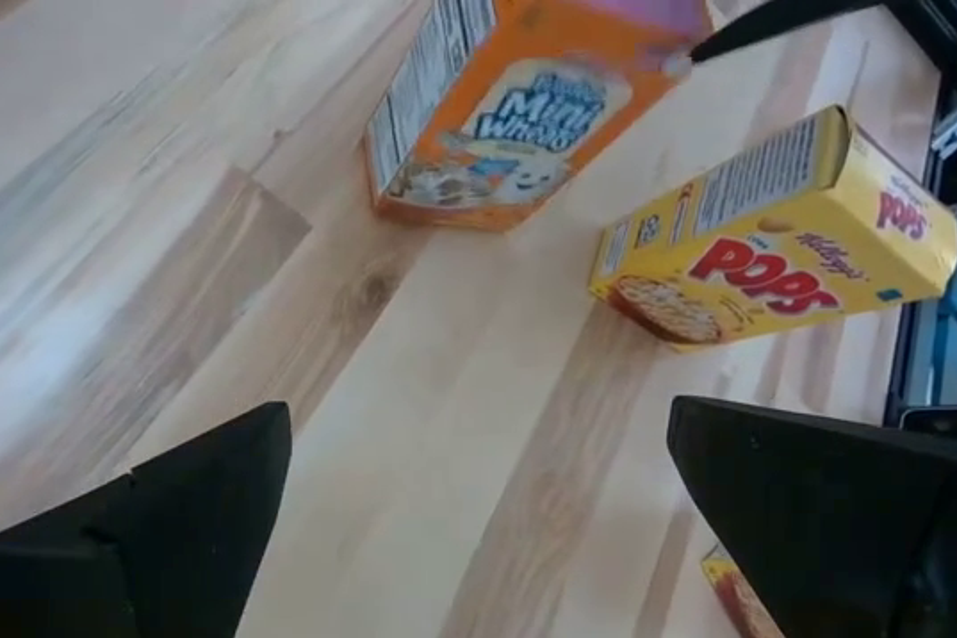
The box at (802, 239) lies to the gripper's right.
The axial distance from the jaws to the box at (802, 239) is 11 centimeters.
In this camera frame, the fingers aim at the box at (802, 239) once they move up.
